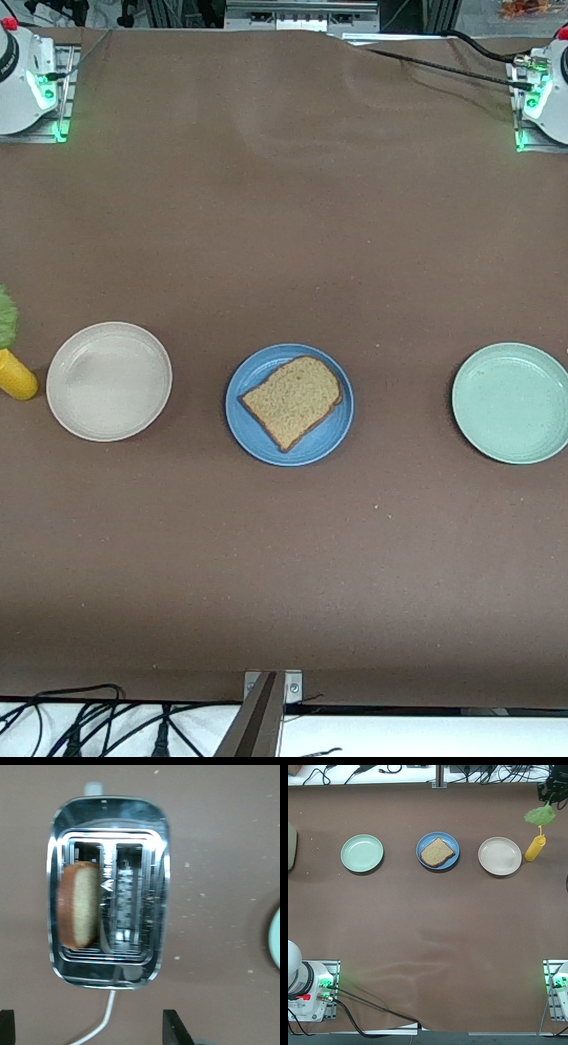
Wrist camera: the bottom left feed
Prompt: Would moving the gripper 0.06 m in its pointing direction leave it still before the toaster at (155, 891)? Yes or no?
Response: yes

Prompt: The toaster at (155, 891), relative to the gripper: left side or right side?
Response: right

